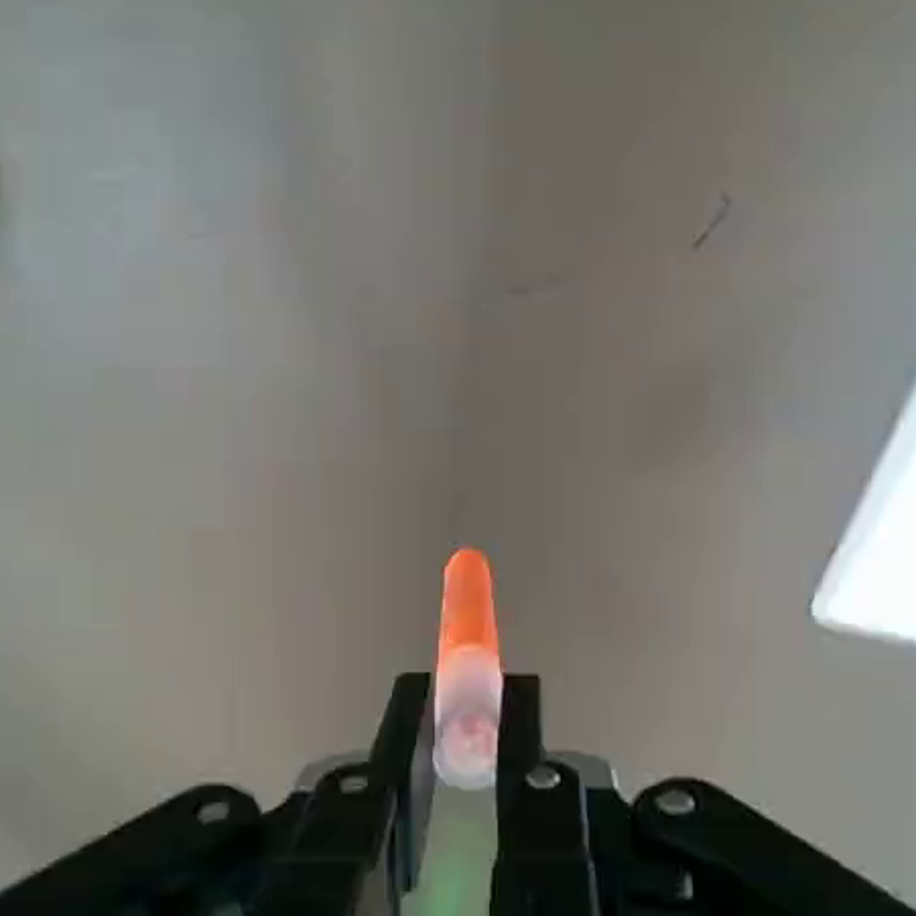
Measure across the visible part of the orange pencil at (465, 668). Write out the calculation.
True span ≈ 1.3 cm
Endpoints: (437, 666), (502, 671)
Span in the image = sqrt((502 - 437)^2 + (671 - 666)^2) = 65 px
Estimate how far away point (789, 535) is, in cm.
33.2
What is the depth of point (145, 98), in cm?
27.5
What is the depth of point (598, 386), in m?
0.308
